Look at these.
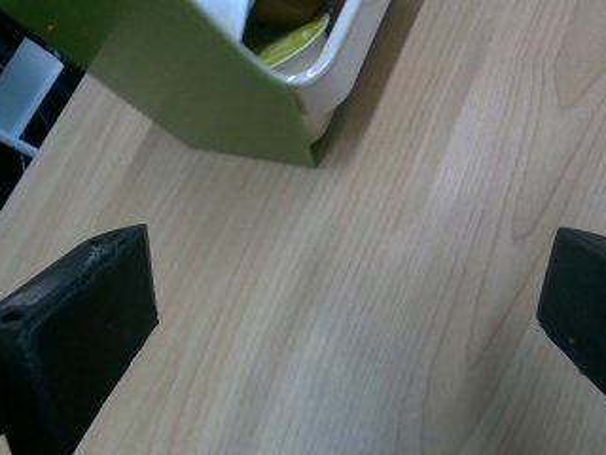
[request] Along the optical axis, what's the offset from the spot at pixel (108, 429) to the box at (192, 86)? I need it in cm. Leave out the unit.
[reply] -4.0
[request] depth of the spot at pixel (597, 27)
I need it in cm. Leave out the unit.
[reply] 17.0
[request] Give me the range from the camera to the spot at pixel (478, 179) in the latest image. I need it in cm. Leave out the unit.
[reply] 17.2
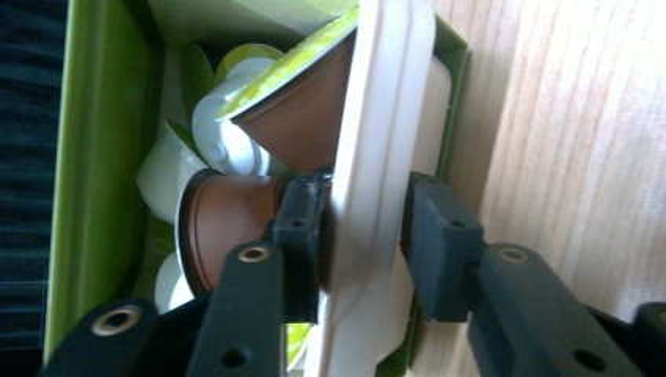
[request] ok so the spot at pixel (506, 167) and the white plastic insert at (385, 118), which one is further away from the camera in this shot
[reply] spot at pixel (506, 167)
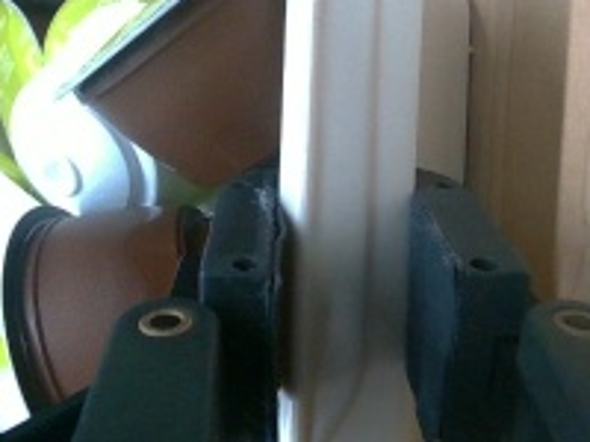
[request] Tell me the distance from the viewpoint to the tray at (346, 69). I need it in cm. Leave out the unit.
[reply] 8.0
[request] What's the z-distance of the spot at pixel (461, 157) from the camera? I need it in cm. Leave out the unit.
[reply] 13.8
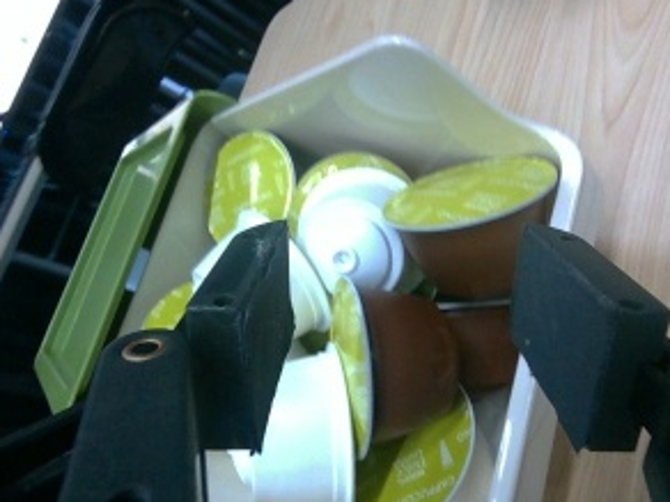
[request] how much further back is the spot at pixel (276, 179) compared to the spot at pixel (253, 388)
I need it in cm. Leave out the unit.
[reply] 12.9
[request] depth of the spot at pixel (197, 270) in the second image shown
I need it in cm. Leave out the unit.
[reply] 9.3
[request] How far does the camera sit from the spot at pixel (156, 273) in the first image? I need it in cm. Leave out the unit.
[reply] 25.8
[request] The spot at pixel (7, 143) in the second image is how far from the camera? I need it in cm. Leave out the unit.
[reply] 157.4
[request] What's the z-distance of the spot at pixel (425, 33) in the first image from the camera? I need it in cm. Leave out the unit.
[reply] 21.9
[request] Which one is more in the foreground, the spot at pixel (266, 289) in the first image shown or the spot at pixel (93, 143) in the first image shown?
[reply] spot at pixel (266, 289) in the first image shown
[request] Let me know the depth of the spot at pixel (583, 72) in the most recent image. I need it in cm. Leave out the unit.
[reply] 21.8
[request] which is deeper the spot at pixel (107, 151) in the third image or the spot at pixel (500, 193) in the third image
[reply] spot at pixel (500, 193) in the third image
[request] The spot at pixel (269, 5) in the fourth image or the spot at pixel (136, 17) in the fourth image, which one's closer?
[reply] spot at pixel (136, 17) in the fourth image
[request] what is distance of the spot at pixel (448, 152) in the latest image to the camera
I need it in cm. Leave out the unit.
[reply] 17.7
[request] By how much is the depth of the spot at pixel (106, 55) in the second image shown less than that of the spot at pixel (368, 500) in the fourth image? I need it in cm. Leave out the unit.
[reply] 5.1
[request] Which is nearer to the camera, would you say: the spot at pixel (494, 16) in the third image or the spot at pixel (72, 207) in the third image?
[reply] spot at pixel (72, 207) in the third image
